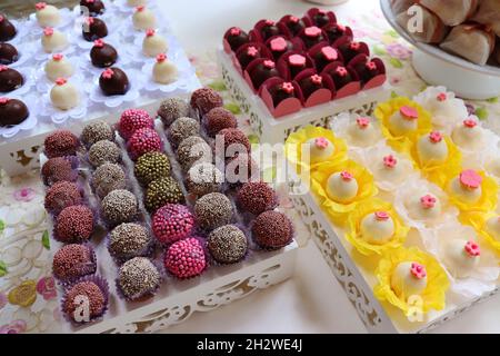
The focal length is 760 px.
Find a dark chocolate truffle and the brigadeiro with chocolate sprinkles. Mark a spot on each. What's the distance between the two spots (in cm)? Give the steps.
Dark chocolate truffle: pixel (73, 261), depth ≈ 52.0 cm
Brigadeiro with chocolate sprinkles: pixel (138, 278), depth ≈ 51.2 cm
Gap in the image plane ≈ 4.7 cm
Depth gap = 52.0 - 51.2 = 0.8 cm
Straight-line distance = √(gap in the image plane² + depth gap²) = √(4.7² + 0.8²) = 4.8 cm
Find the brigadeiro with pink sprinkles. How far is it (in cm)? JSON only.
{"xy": [172, 223], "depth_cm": 53.3}
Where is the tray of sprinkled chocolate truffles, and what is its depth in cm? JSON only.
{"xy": [159, 217], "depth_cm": 53.9}
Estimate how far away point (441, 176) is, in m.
0.597
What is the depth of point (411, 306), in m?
0.513
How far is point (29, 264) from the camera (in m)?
0.590
